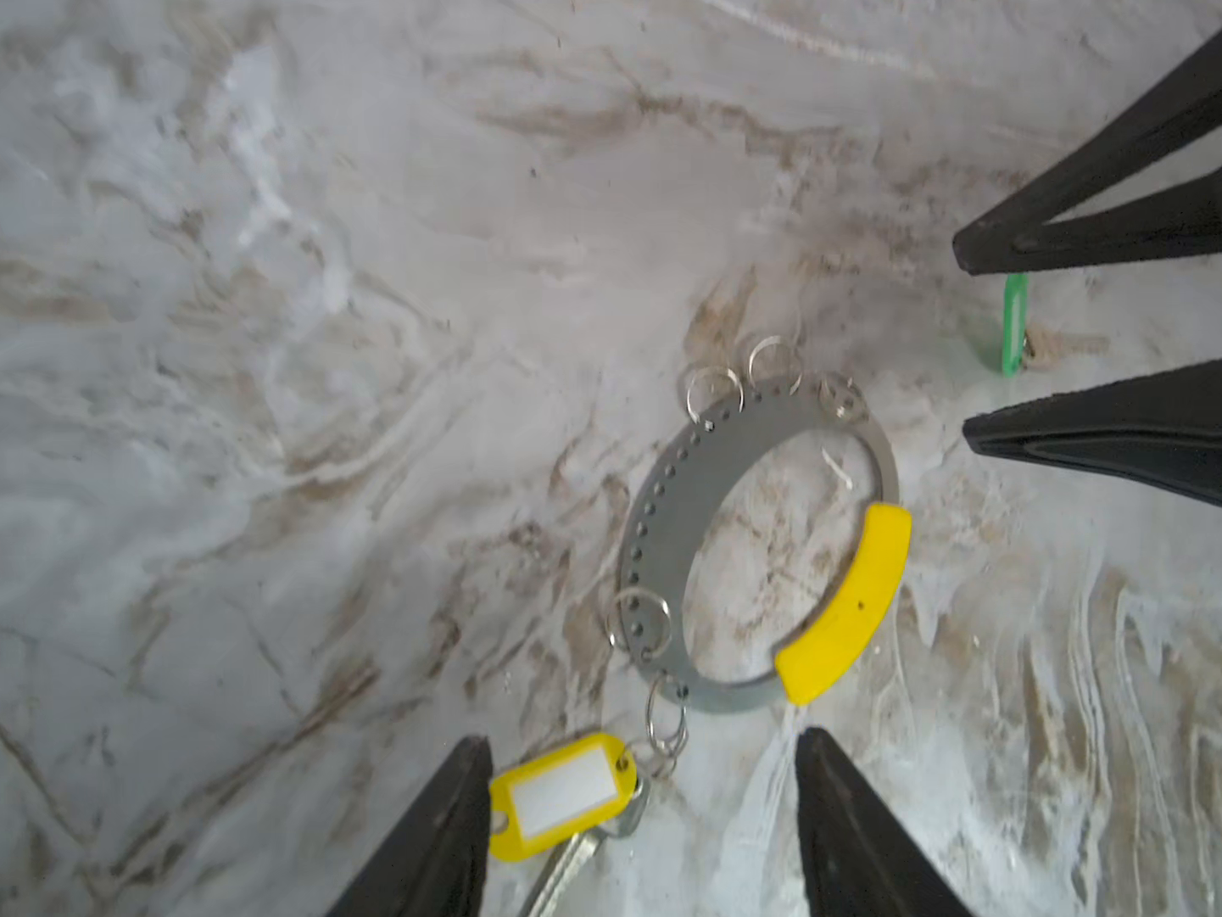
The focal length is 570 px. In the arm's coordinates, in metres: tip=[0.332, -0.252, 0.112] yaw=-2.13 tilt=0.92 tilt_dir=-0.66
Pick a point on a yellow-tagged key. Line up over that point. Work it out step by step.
Yellow-tagged key: pixel (568, 790)
Going straight down, the gripper lands at: (590, 757)
Error right in the image ~ -0.006 m
Error up in the image ~ -0.009 m
Image right, in the arm's axes = (cos(yaw), sin(yaw)) = (cos(-2.13), sin(-2.13)) = (-0.531, -0.848)
Image up, in the arm's axes = (-sin(yaw), cos(yaw)) = (0.848, -0.531)
Move = error right * image right + error up * image up = -0.006 * (-0.531, -0.848) + (-0.009) * (0.848, -0.531) = (-0.004, 0.010) m
Goal = tip + move = (0.332, -0.252) + (-0.004, 0.010) = (0.328, -0.242) m
Distance to move = sqrt((-0.004)**2 + 0.010**2) = 0.011 m
Lined up to begin with (within 0.02 m)? 0.011 < 0.02, so yes
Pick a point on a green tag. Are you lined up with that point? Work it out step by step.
Green tag: pixel (1015, 309)
Going straight down, the gripper lands at: (590, 757)
Error right in the image ~ 0.174 m
Error up in the image ~ 0.158 m
Image right, in the arm's axes = (cos(yaw), sin(yaw)) = (cos(-2.13), sin(-2.13)) = (-0.531, -0.848)
Image up, in the arm's axes = (-sin(yaw), cos(yaw)) = (0.848, -0.531)
Move = error right * image right + error up * image up = 0.174 * (-0.531, -0.848) + 0.158 * (0.848, -0.531) = (0.042, -0.231) m
Goal = tip + move = (0.332, -0.252) + (0.042, -0.231) = (0.374, -0.483) m
Distance to move = sqrt(0.042**2 + (-0.231)**2) = 0.235 m
Lined up (within 0.02 m)? 0.235 >= 0.02, so no
